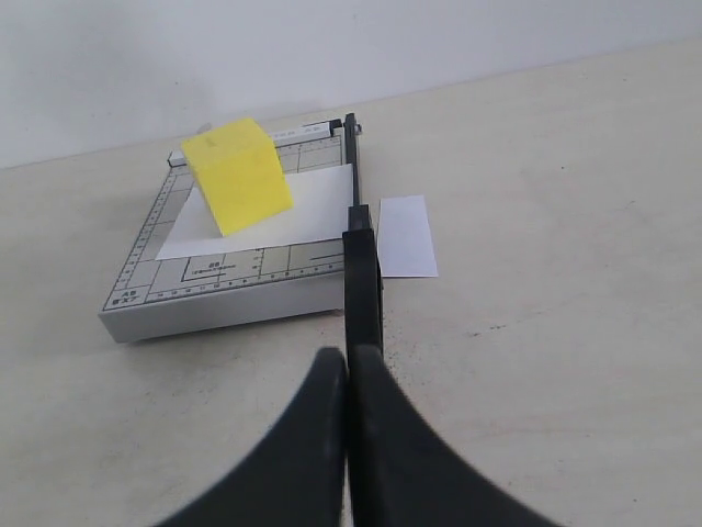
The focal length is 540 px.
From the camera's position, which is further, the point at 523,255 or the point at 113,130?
the point at 113,130

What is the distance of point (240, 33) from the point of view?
1.983 feet

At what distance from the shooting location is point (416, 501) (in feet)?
0.21

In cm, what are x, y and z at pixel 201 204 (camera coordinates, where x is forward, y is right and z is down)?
(45.9, -12.6, -3.0)

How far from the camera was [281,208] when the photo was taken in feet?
1.39

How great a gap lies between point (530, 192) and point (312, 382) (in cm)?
38.6

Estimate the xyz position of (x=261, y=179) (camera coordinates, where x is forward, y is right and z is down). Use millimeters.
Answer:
(404, -66, -46)

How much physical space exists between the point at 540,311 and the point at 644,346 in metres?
0.06

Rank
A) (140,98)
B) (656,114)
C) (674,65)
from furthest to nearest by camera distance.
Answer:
(140,98) > (674,65) > (656,114)

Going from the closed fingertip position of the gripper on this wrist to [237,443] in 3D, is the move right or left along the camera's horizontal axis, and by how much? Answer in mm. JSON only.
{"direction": "left", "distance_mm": 63}

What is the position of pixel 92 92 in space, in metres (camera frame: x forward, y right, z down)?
(0.647, -0.305, -0.175)

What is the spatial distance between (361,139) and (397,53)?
121 millimetres

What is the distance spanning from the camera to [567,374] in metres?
0.30

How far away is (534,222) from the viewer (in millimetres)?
413

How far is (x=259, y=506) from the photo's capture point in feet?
0.20

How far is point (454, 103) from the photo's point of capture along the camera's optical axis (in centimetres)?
60.6

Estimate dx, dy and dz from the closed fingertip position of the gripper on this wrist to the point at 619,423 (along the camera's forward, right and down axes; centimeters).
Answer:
(15.5, 13.6, 6.0)

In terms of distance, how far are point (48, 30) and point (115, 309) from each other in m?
0.40

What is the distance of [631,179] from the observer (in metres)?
0.43

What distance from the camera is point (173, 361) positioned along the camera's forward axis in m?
0.37

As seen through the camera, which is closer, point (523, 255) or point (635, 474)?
point (635, 474)

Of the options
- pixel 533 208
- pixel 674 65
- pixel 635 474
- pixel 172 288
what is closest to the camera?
pixel 635 474

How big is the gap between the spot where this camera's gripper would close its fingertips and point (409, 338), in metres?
0.23

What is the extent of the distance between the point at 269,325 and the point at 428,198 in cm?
18.1

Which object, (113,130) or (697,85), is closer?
(697,85)

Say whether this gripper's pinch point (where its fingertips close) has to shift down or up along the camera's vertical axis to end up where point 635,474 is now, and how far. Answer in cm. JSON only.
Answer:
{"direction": "down", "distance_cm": 7.7}

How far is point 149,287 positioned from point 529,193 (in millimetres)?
302
